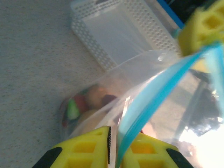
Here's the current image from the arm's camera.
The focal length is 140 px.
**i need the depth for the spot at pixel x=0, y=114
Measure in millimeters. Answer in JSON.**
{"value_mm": 285}

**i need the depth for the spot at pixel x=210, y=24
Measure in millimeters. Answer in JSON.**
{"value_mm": 107}

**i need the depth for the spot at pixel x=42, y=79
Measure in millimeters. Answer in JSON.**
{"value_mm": 337}

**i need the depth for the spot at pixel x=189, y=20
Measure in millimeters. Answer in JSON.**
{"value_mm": 111}

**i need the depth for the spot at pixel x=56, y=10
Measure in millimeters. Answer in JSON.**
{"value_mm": 405}

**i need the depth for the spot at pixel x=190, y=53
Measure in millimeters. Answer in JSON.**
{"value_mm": 104}

